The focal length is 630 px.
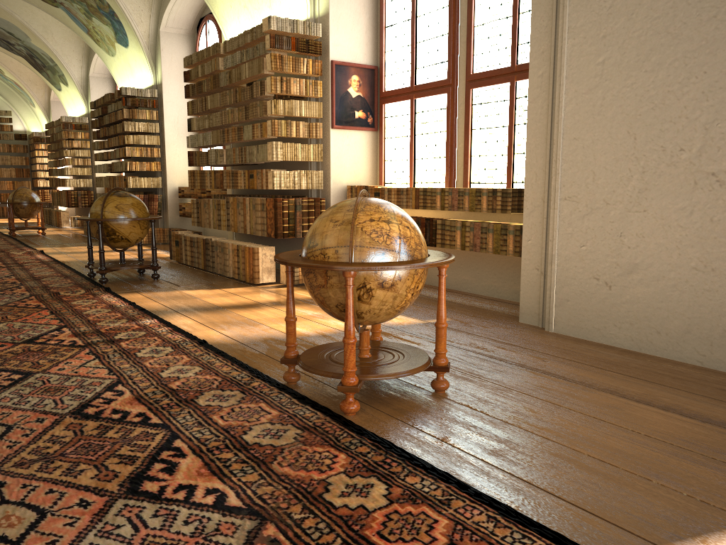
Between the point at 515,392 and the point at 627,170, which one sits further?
the point at 627,170

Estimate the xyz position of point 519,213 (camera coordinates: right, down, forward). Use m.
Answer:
(1.96, -0.89, 7.88)

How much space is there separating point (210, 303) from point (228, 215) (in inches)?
124

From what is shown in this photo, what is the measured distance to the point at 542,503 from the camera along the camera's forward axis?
116 inches

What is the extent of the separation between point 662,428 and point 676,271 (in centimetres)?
191

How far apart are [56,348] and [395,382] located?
3.12 m

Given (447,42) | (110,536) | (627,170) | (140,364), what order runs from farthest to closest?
(447,42)
(627,170)
(140,364)
(110,536)

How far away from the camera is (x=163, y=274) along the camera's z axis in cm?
1046

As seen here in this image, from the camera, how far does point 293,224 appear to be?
9368 millimetres

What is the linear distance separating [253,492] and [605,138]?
14.7 feet

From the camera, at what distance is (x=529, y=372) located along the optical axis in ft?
16.4

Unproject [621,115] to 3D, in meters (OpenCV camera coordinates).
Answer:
(2.28, -1.50, 5.55)

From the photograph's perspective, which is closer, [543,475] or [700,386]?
[543,475]

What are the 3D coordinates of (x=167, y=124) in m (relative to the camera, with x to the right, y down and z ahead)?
(-4.94, -4.06, 15.90)

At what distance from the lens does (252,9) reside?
10.9 meters

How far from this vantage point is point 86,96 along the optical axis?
22263mm

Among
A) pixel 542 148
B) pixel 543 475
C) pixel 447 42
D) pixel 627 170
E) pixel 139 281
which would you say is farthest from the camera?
pixel 139 281

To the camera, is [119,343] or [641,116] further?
[119,343]

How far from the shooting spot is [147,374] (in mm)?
4868

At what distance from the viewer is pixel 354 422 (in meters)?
3.95

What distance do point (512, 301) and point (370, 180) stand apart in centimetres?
335

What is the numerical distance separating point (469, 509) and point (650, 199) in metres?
3.68

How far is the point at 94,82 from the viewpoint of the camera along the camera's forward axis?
2201 centimetres
